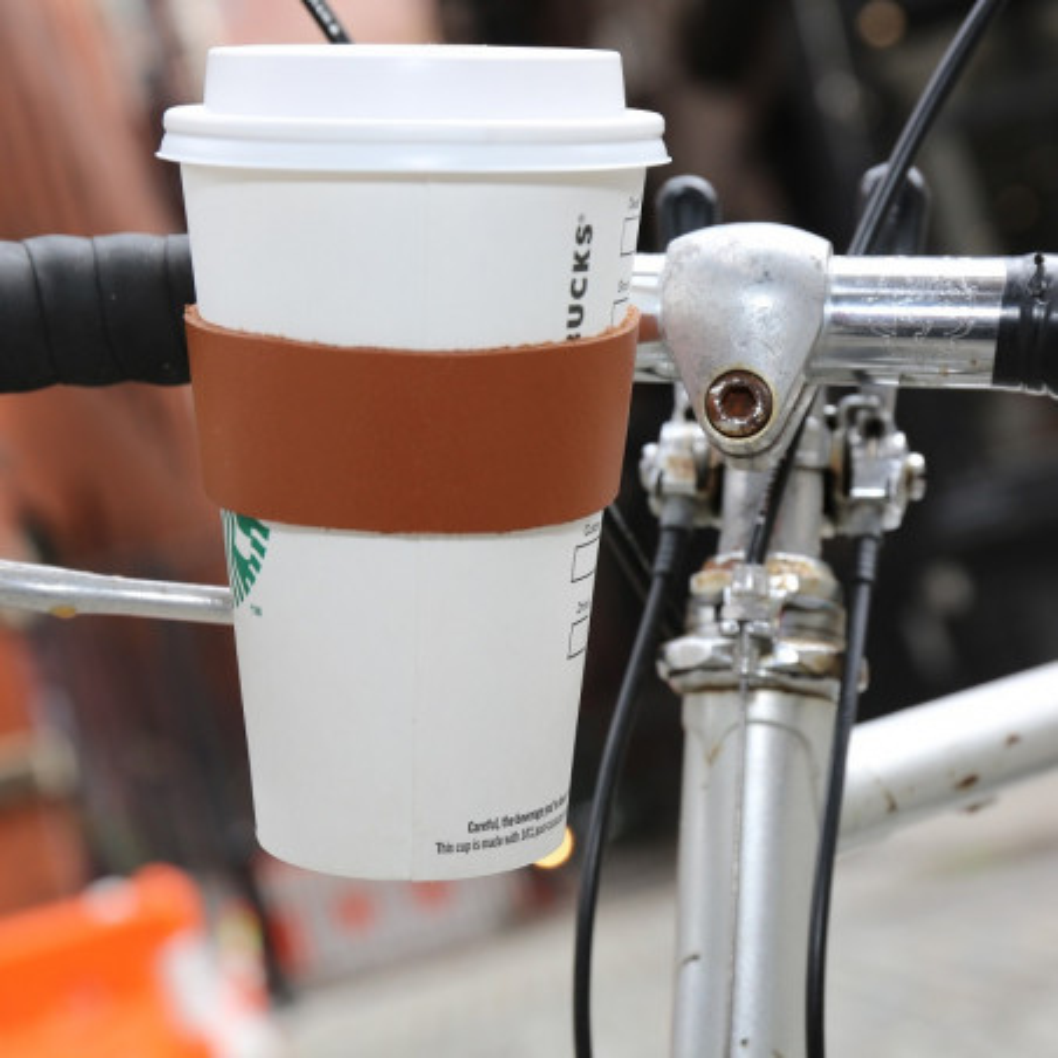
* **camera depth of the white paper coffee cup at x=415, y=263:** 51 centimetres
* **the white paper coffee cup at x=415, y=263 aperture needed:** 8 centimetres
* **the brown leather cup sleeve at x=410, y=429 distance from viewpoint:** 52 centimetres
